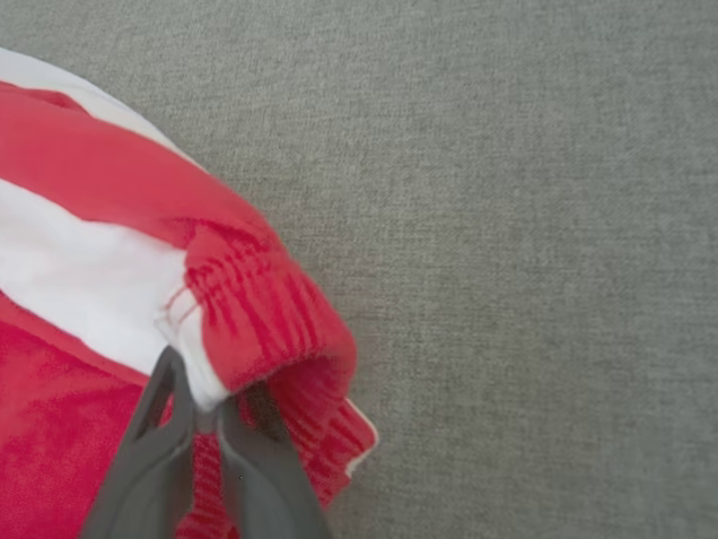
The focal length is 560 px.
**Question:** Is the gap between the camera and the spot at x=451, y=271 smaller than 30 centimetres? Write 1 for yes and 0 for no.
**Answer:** 1

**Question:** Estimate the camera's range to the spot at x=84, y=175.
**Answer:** Somewhere near 13.5 centimetres.

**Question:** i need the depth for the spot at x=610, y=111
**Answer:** It's roughly 14.9 centimetres from the lens.

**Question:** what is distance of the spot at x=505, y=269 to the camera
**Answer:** Roughly 13.6 centimetres from the viewpoint.

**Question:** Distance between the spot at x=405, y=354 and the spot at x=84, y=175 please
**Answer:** Approximately 9.3 centimetres.

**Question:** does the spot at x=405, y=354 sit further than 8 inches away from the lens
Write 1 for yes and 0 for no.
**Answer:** 0

